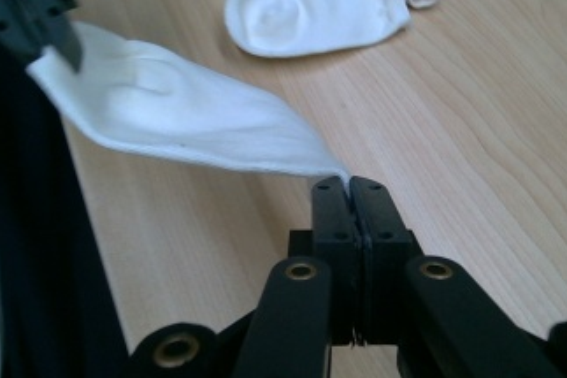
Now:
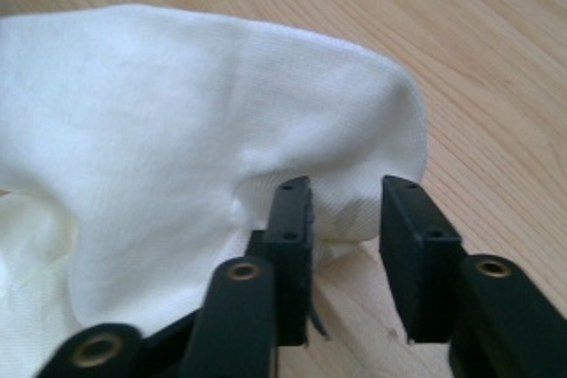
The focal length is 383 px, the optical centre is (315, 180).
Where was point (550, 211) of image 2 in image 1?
[532, 36]
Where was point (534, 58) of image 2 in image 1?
out of view
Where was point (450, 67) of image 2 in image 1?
out of view
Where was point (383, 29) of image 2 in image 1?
out of view
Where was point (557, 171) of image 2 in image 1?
[542, 18]
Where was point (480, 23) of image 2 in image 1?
out of view
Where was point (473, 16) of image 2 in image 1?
out of view
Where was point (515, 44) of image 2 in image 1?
out of view
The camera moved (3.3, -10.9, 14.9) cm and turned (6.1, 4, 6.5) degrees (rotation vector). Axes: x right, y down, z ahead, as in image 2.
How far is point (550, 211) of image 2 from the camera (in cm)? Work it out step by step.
Same point in image 1: (532, 36)
Lens distortion: small
With the camera's turn undone = (532, 36) rotated by (-6.1, -4, -6.5) degrees = (477, 65)
Shift in y = 65 - 211 = -146 px
Pixels from centre = 65 - 180 = -115 px
Depth = (focal length * move down - pixels from centre * move ahead) / shift = (383 * (-10.9) - (-115) * 14.9) / (-146) = (-4174.7 - (-1713.5)) / (-146) = -2461.2 / (-146) = 16.9 cm
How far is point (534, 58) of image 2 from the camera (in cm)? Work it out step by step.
Same point in image 1: out of view, so can't triangulate
Estimated depth ≈ 21.4 cm
